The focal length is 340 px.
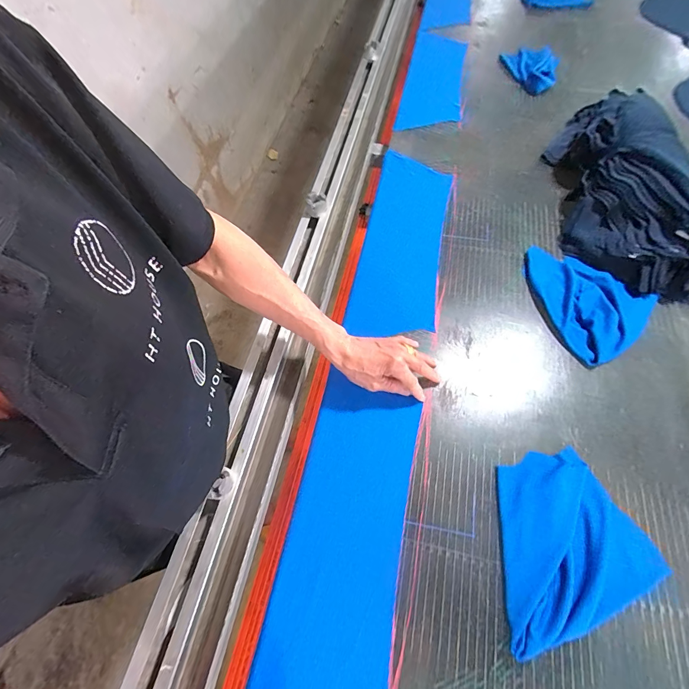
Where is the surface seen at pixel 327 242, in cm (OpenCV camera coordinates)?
(-3.1, -18.7, 61.6)

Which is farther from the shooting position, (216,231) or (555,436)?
(555,436)

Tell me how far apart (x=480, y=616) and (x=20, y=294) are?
1.626 ft

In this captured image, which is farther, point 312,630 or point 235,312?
point 235,312

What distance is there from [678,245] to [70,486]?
2.434 ft

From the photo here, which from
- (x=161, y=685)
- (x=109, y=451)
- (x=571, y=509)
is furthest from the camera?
(x=571, y=509)

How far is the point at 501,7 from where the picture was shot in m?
0.916

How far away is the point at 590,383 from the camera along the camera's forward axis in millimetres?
487

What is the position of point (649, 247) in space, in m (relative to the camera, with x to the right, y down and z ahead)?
(0.463, -0.147, 0.510)

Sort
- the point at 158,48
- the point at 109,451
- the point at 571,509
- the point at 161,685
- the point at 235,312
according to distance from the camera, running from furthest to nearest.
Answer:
1. the point at 158,48
2. the point at 235,312
3. the point at 571,509
4. the point at 161,685
5. the point at 109,451

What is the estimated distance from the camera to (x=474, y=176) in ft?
2.359

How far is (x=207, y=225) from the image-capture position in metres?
0.364

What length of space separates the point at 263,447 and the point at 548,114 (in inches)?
33.91

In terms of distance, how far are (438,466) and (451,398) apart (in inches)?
3.89

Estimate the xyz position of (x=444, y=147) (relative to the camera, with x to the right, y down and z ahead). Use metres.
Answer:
(0.216, -0.427, 0.729)

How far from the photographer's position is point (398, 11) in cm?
104.5

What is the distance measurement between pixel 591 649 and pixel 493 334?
0.384m

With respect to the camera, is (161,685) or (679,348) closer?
(161,685)

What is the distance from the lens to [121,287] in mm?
210

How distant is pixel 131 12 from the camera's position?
897 mm

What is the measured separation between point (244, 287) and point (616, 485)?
0.529 metres

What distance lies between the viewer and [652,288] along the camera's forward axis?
0.521m

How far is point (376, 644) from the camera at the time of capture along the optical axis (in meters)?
0.378
